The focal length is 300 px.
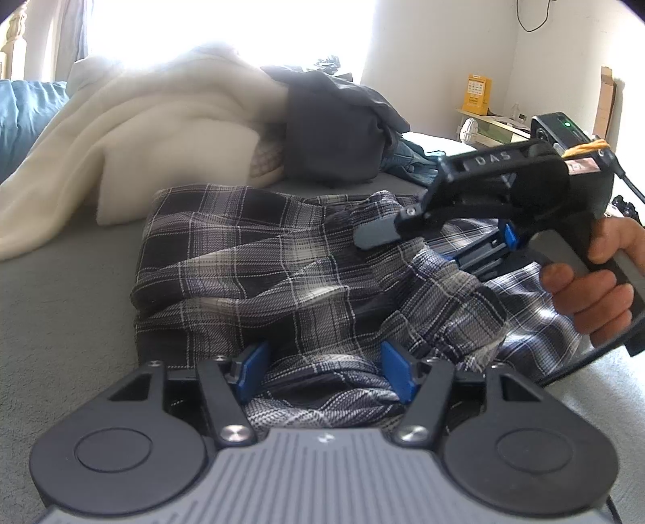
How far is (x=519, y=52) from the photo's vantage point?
1323mm

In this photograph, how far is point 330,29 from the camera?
149.1cm

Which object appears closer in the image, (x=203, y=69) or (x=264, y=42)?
(x=203, y=69)

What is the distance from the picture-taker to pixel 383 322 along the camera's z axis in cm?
17.2

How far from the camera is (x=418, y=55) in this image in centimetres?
136.2

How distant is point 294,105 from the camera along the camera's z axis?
0.31 m

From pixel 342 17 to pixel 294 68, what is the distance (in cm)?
178.4

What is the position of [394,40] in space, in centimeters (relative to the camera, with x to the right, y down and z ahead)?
(39.2, -132.6, 129.7)

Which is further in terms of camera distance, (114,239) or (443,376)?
(114,239)

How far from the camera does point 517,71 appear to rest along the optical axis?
4.610ft

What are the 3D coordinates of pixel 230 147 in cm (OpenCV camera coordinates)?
(-9.4, -12.7, 27.1)

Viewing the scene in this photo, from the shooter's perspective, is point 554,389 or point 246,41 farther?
point 246,41

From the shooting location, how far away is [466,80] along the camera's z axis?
1.47 metres

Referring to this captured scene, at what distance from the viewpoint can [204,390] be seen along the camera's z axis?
74mm

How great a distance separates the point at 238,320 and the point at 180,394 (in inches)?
2.60

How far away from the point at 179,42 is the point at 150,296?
0.948 ft

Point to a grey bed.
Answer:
[61,315]

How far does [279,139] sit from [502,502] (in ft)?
1.26
